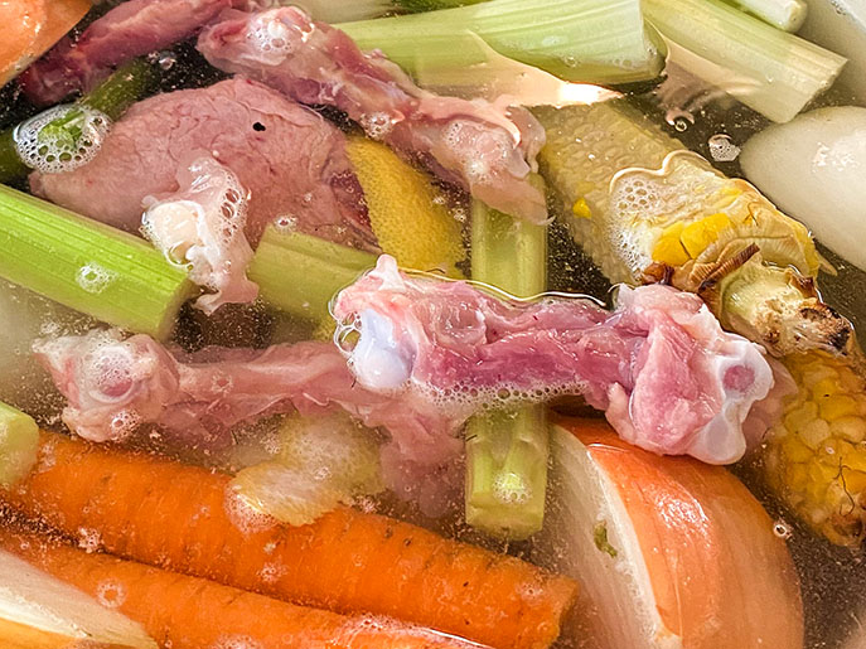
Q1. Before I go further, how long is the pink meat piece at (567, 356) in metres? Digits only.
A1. 0.101

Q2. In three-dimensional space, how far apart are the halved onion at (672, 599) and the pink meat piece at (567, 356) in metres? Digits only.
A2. 0.062

